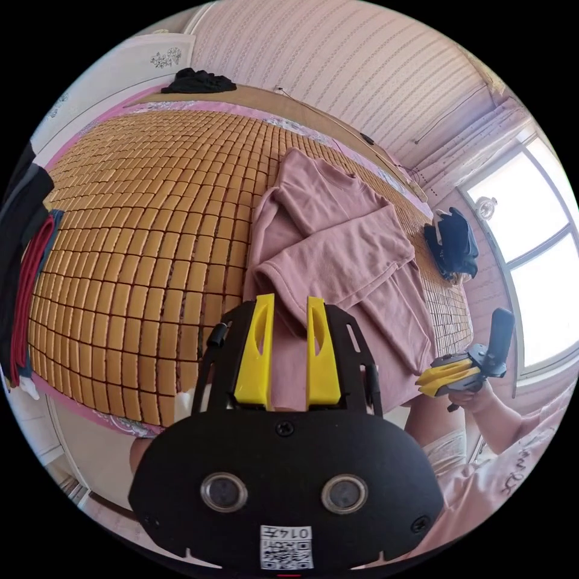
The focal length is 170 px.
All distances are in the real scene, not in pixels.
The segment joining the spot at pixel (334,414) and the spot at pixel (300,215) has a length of 32.1 cm.
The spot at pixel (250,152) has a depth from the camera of 34.8 cm.
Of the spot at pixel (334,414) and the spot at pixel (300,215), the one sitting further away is the spot at pixel (300,215).
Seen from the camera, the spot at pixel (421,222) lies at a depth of 81.8 cm.
